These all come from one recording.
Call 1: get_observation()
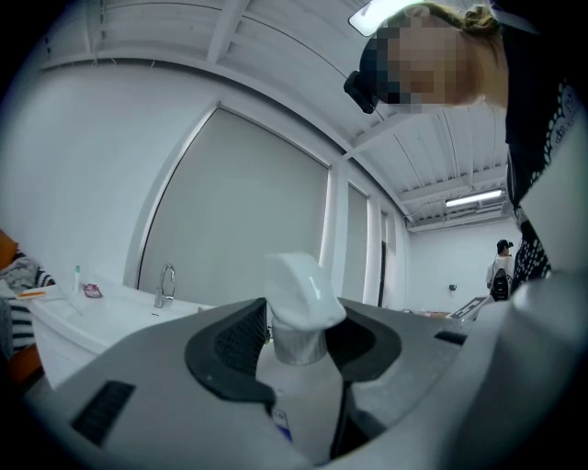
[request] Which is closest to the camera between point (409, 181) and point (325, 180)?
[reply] Point (325, 180).
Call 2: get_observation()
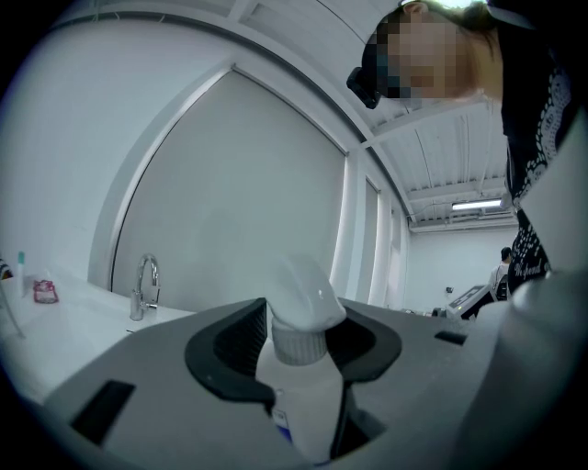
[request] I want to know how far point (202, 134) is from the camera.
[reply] 0.64 metres.
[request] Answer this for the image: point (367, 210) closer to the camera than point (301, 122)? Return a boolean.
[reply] False
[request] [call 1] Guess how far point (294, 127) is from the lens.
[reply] 1.31 metres.
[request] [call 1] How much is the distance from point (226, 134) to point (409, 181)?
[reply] 2.95 metres.
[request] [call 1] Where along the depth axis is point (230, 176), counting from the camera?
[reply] 1.07 metres.
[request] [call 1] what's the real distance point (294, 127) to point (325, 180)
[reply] 0.75 metres.
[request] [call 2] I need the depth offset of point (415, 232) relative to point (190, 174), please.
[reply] 2.41 metres.
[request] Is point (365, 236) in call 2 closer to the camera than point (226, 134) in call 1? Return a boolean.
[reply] False
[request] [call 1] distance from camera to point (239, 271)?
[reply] 1.05 metres.
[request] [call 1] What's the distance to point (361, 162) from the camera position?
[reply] 1.76 metres.
